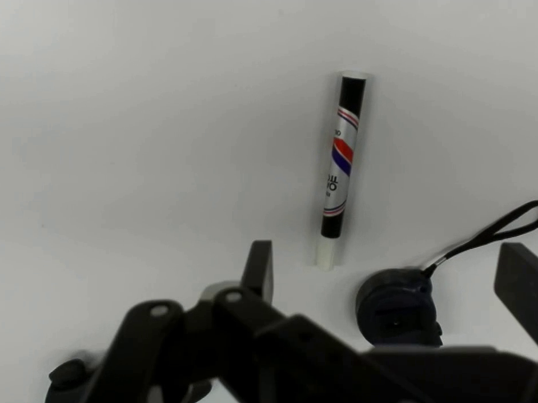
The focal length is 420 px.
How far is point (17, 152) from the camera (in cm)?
30.4
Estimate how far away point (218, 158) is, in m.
0.305
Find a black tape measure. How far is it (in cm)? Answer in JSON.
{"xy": [396, 305], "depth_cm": 31.3}
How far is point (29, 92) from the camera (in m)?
0.289
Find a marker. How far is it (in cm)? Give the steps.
Pixel: (340, 170)
Edge pixels: (324, 268), (354, 76)
Size in the image = √((354 - 324)² + (268 - 76)²) = 194 px
Actual size ≈ 14.6 cm
Distance = focal length × actual size / size in the image = 420 × 14.6 / 194 = 31.6 cm
